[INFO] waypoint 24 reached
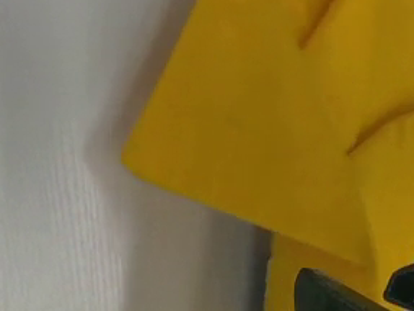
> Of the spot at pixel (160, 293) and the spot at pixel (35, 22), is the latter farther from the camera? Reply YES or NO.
NO
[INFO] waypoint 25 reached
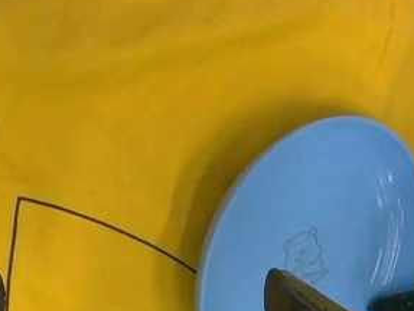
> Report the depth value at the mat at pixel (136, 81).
The camera is 31.4 cm from the mat at pixel (136, 81).
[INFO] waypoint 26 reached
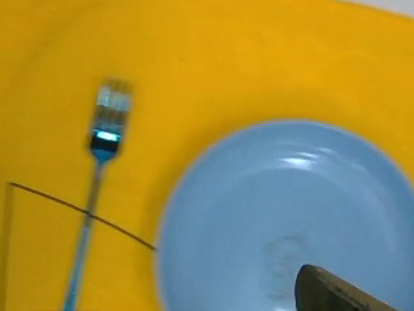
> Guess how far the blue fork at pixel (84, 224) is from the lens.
It's roughly 38.4 cm from the lens.
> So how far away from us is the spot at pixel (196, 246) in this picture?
39.4 cm.
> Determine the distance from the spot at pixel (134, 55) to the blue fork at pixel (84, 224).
My estimate is 12.9 cm.
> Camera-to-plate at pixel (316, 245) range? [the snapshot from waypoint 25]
39.6 cm.
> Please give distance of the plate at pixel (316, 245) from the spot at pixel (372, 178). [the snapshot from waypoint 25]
About 6.1 cm, straight-line.
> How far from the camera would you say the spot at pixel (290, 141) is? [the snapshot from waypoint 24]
I'd estimate 34.2 cm.
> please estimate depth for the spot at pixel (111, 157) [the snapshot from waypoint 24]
It's roughly 33.7 cm from the lens.
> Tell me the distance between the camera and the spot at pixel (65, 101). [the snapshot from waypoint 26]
It's roughly 39.9 cm from the lens.
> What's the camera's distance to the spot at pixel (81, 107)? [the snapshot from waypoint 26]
I'd estimate 40.1 cm.
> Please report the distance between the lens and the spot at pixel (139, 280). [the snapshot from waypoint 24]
The camera is 34.8 cm from the spot at pixel (139, 280).
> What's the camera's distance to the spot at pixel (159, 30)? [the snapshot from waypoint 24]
Depth: 35.2 cm.
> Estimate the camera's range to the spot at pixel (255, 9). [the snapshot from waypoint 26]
About 44.8 cm from the camera.
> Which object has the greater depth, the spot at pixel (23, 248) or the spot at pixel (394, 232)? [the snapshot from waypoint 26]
Probably the spot at pixel (394, 232).
